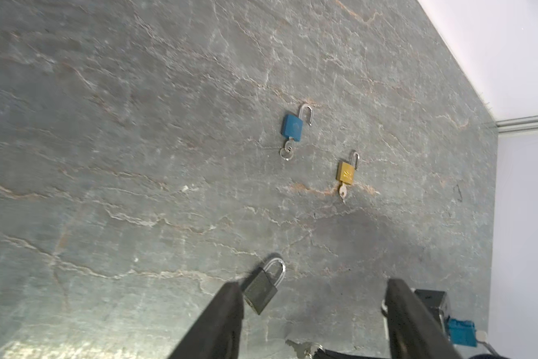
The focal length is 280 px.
Looking at the picture, is the key at [300, 348] down or up from the padlock at [264, 286]? Just say which. Format: JSON
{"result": "down"}
gripper needs to avoid the padlock at [264, 286] — move left or right? Format: JSON
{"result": "right"}
If the gripper travels 9 centimeters the way it's pointing, do its fingertips stop short of the point level with the padlock at [264, 286]? Format: JSON
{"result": true}
Would the fingertips end up short of the key at [300, 348] if the gripper moved forward exactly 6 centimeters? Format: JSON
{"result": true}
